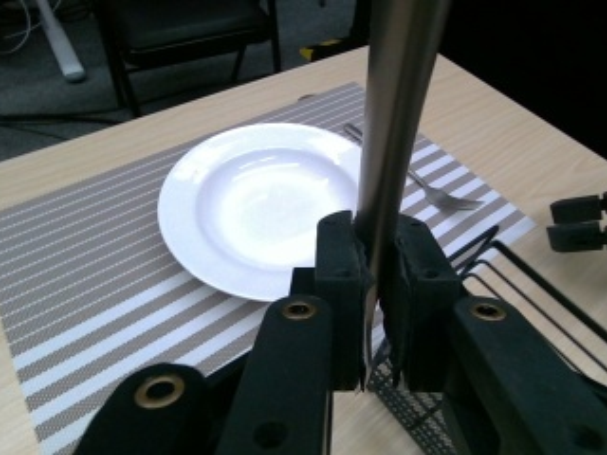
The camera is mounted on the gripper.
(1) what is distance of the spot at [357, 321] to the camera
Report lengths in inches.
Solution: approximately 3.1 in
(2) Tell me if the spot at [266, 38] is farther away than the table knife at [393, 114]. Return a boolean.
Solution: true
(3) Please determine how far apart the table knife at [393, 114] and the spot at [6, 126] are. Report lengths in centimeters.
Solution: approximately 168.6 cm
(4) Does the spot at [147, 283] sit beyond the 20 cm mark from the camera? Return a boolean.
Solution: true
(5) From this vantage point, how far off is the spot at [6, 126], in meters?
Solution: approximately 1.404 m
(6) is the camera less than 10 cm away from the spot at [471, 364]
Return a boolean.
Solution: true
